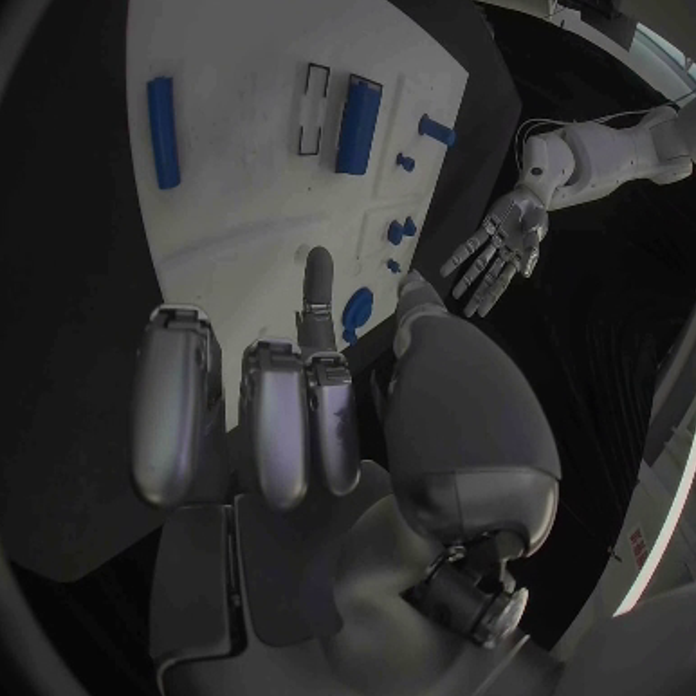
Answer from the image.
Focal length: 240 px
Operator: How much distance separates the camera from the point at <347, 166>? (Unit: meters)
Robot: 0.176 m
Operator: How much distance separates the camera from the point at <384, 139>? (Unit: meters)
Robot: 0.213 m
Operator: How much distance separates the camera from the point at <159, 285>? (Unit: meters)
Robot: 0.144 m
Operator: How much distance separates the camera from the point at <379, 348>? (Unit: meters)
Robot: 0.557 m
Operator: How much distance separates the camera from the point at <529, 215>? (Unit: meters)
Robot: 0.284 m
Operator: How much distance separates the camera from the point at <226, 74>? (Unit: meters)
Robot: 0.097 m
